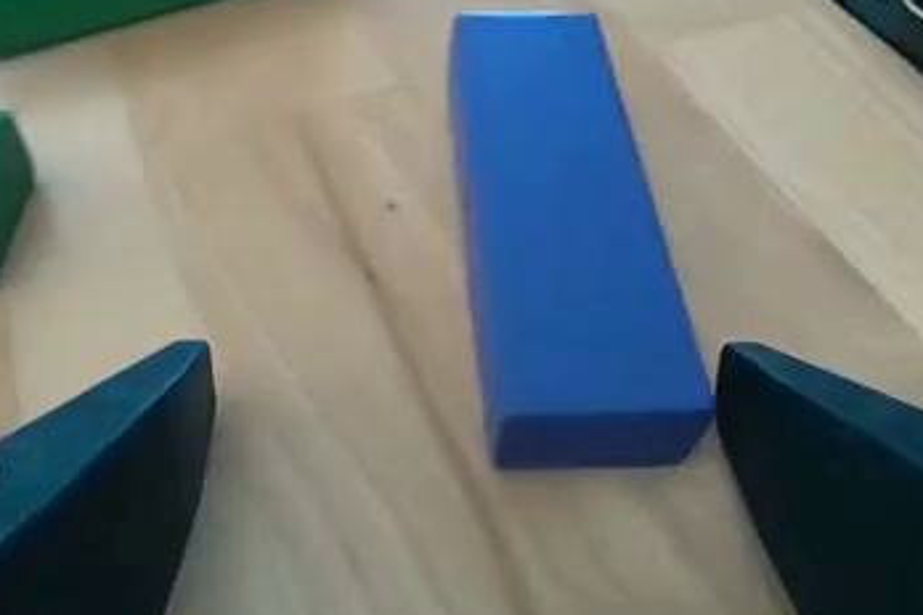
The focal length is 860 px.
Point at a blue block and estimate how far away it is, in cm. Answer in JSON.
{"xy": [571, 237], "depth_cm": 11.4}
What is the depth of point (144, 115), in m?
0.15
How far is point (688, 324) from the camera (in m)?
0.10
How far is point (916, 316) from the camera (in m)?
0.12
